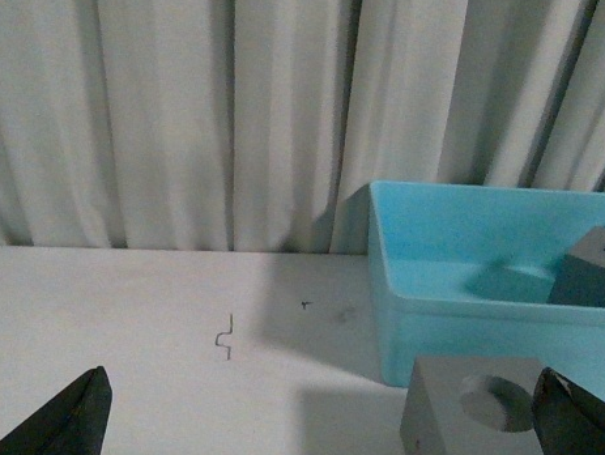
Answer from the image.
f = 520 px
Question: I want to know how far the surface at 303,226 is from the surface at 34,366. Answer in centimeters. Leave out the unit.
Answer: 33.5

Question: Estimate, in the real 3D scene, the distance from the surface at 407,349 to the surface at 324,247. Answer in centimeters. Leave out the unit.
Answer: 24.5

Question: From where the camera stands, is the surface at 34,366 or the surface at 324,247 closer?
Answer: surface at 34,366

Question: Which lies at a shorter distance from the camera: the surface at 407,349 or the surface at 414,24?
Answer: surface at 407,349

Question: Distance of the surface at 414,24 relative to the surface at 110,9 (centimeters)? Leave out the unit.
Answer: 29.1

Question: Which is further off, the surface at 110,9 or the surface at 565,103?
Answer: surface at 565,103

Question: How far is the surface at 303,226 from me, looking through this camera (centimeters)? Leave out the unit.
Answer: 64.1

